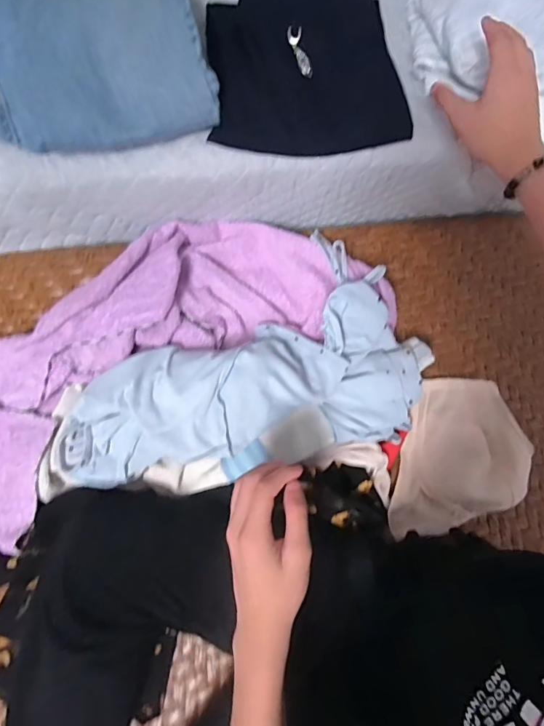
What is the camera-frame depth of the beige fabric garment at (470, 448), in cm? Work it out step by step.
Edge pixels: (443, 378), (443, 534)
Actual size across the line of sight ≈ 20.9 cm
Apparent size = 534 - 378 = 156 px
Focal length ≈ 410 px
Distance = focal length * actual size / apparent size = 410 * 20.9 / 156 = 54.9 cm
